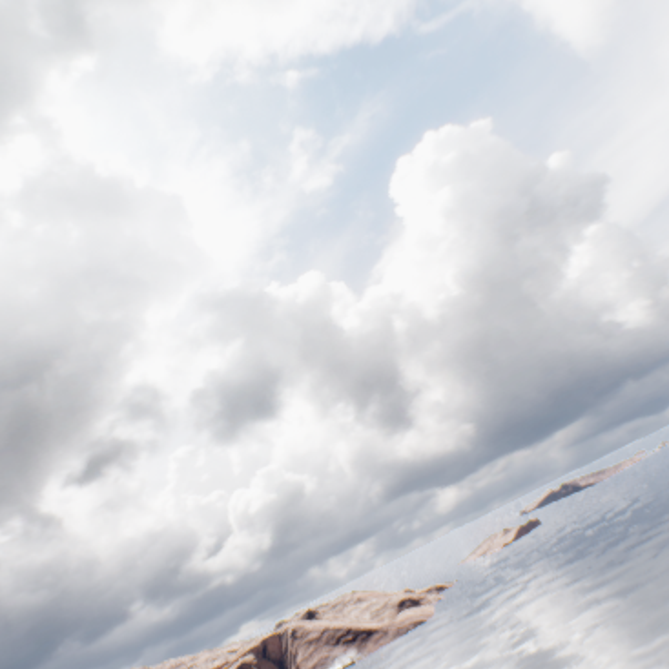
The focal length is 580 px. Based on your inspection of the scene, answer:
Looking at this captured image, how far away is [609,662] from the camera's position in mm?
56922

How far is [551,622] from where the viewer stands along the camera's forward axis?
7914 centimetres

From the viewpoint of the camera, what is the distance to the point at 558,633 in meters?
73.0

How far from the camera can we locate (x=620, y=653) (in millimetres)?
57810

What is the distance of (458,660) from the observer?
270 ft

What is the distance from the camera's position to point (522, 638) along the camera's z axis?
78110mm

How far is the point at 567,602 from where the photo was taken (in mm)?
85137
